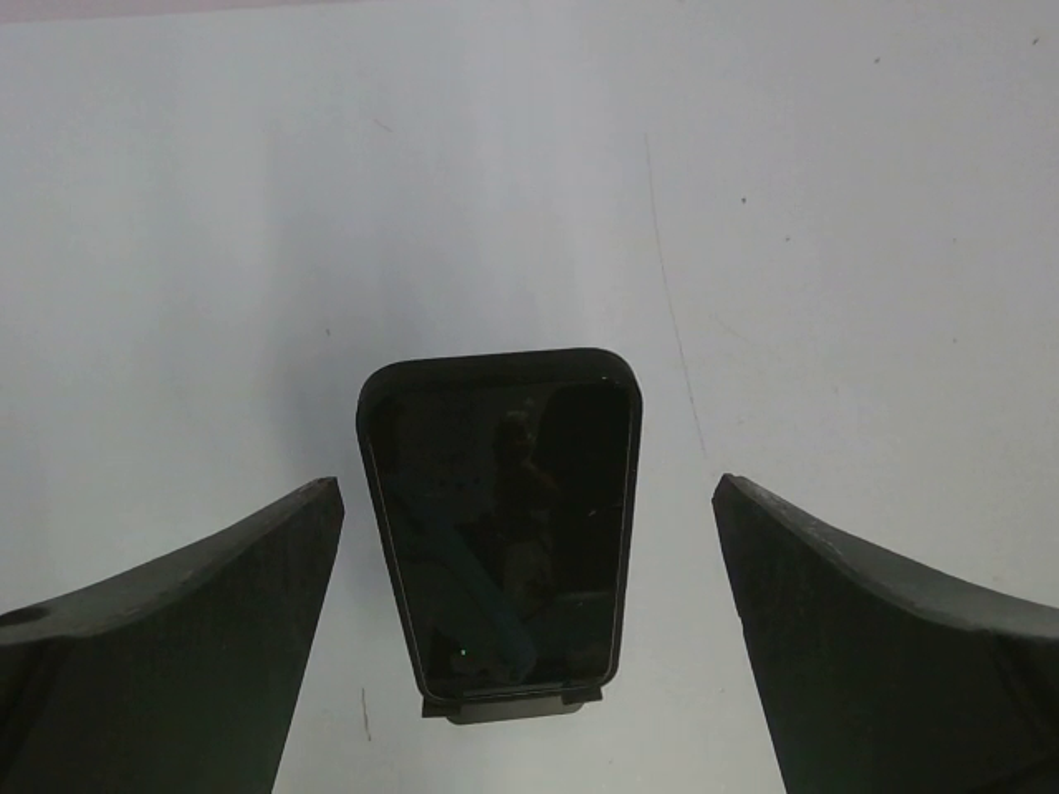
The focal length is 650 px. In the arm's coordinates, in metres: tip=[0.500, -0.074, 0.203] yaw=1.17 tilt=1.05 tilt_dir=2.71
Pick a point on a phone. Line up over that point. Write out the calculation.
Phone: pixel (502, 455)
Spot straight below the gripper: (523, 484)
Offset right in the image: about -0.005 m
Offset up in the image: about 0.008 m
Image right, in the arm's axes = (cos(yaw), sin(yaw)) = (cos(1.17), sin(1.17)) = (0.390, 0.921)
Image up, in the arm's axes = (-sin(yaw), cos(yaw)) = (-0.921, 0.390)
Move = offset right * image right + offset up * image up = -0.005 * (0.390, 0.921) + 0.008 * (-0.921, 0.390) = (-0.009, -0.001) m
Goal = tip + move = (0.500, -0.074) + (-0.009, -0.001) = (0.491, -0.075) m
Length of the move = sqrt((-0.009)^2 + (-0.001)^2) = 0.009 m
Lined up already (within 0.02 m)? 0.009 < 0.02, so yes
